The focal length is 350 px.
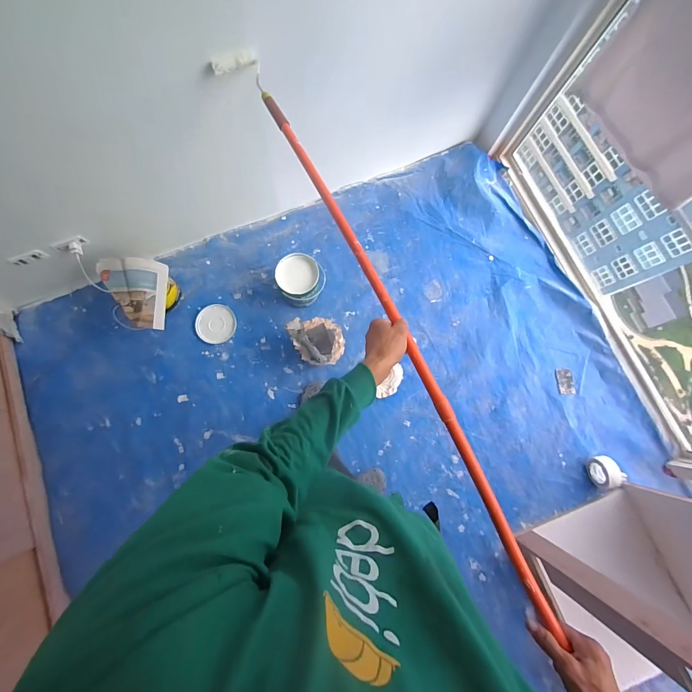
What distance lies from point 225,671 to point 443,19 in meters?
1.806

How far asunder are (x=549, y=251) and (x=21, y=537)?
7.498ft

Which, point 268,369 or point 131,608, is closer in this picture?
point 131,608

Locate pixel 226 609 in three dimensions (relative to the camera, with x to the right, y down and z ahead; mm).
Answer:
(-65, 140, 188)

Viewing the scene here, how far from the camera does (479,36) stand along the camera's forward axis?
49.58 inches

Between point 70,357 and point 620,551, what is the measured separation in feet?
7.766

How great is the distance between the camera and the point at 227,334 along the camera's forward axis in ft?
4.741

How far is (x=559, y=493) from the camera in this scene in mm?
1430

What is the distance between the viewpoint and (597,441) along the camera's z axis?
1.480 meters

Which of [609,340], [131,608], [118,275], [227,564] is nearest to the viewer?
[131,608]

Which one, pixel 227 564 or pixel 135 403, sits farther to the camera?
pixel 135 403

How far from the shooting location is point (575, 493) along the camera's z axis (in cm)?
143.5

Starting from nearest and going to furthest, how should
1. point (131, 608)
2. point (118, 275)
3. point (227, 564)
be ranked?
point (131, 608)
point (227, 564)
point (118, 275)

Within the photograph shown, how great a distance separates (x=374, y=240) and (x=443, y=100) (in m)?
0.648

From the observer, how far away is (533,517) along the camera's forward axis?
1.410 meters

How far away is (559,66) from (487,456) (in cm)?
144.1

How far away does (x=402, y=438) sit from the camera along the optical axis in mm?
1441

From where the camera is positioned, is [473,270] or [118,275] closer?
[118,275]

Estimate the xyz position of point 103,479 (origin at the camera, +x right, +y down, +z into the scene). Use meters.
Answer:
(-0.928, 0.503, 1.283)

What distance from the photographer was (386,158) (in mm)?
1624

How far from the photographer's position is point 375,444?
142.3cm

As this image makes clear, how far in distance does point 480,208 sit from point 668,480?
4.265 feet

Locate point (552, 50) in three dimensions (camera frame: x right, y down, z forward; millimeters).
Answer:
(706, -1024, 1188)
